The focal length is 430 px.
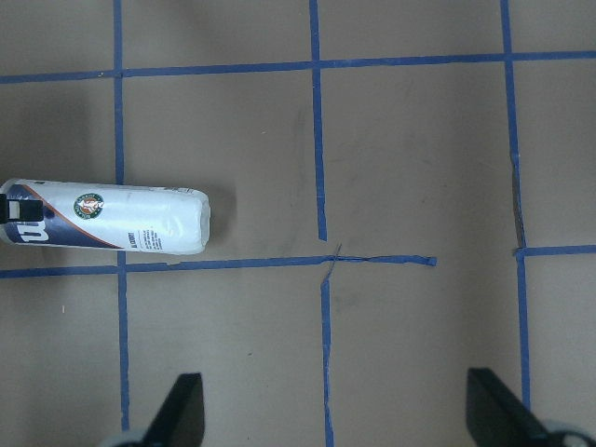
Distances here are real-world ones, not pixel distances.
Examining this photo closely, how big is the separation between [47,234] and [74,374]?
0.593 feet

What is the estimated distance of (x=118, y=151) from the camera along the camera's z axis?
0.53 metres

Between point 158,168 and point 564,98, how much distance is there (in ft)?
1.64

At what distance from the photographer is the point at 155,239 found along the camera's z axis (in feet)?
1.49

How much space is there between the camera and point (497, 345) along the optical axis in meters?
0.52

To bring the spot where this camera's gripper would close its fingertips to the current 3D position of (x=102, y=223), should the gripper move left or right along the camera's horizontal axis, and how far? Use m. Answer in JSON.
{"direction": "left", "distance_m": 0.216}

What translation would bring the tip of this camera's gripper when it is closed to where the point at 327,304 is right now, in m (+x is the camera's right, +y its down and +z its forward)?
(0.021, 0.037, 0.358)

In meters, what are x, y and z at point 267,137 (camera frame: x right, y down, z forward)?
(-0.038, -0.107, 0.525)

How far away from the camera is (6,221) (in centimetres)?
39.3

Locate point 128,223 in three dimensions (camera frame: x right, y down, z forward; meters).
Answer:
(-0.177, -0.001, 0.450)

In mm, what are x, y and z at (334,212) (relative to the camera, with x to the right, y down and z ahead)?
(43, -15, 522)

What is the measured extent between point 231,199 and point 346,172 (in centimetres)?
14.3

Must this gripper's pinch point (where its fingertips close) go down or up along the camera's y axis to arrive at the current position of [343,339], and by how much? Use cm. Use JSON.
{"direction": "down", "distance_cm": 7.9}

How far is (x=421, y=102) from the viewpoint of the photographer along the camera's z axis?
52.5 centimetres

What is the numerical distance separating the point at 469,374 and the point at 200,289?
0.42m

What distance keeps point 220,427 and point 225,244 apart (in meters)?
0.22

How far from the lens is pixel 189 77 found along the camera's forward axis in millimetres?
527

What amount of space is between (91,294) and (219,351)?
16.8cm

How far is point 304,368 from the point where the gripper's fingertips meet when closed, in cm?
37.3

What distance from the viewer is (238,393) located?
51.5 cm

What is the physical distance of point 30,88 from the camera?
527 mm

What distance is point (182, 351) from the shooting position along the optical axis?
0.52 metres
